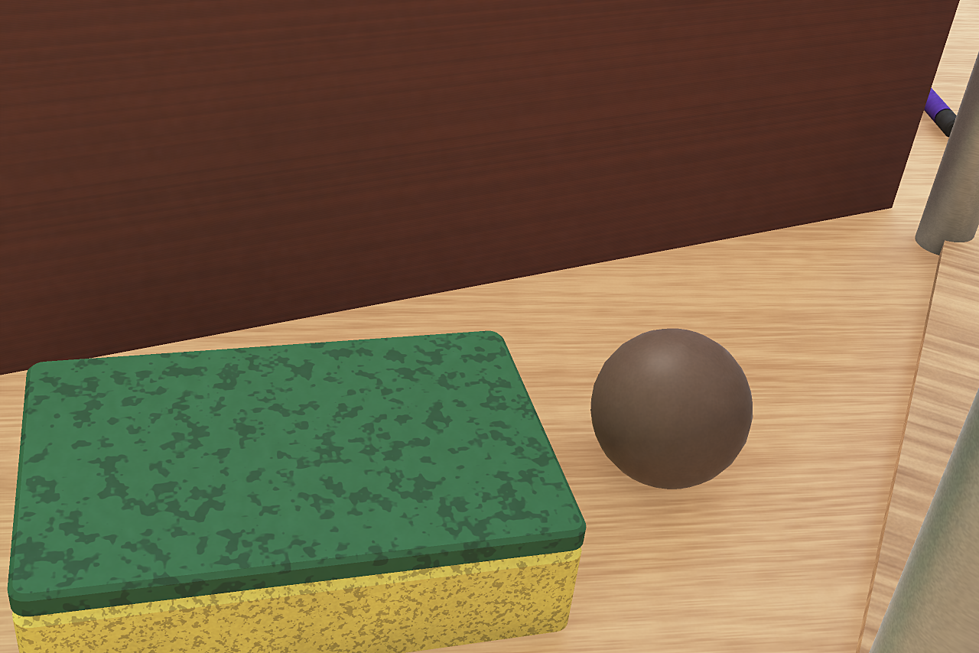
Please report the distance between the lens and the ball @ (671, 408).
approx. 27.8 centimeters
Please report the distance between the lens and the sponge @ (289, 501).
approx. 24.2 centimeters
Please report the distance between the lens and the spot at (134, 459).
approx. 24.8 centimeters
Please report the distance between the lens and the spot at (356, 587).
approx. 23.5 centimeters
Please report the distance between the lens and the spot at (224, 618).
approx. 23.1 centimeters
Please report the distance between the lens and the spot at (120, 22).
approx. 27.8 centimeters
